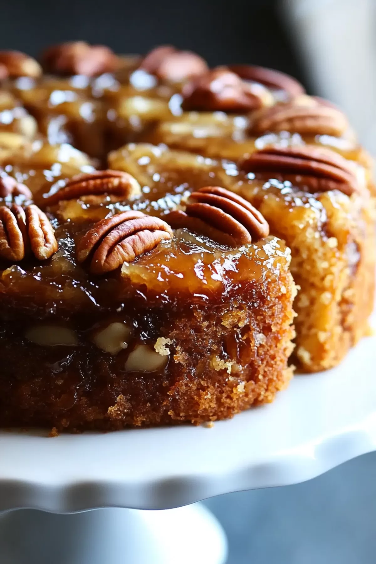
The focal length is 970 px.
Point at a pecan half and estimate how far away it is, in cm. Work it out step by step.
Pixel: (304, 167)
Endpoints: (244, 157), (356, 177)
Span in the image = sqrt((356 - 244)**2 + (177 - 157)**2) = 114 px
Actual span ~ 3.1 cm
Depth = focal length * actual span / span in the image = 970 * 3.1 / 114 = 26.4 cm
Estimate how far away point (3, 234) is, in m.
0.231
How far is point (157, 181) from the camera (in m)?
0.266
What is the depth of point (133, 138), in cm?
31.8
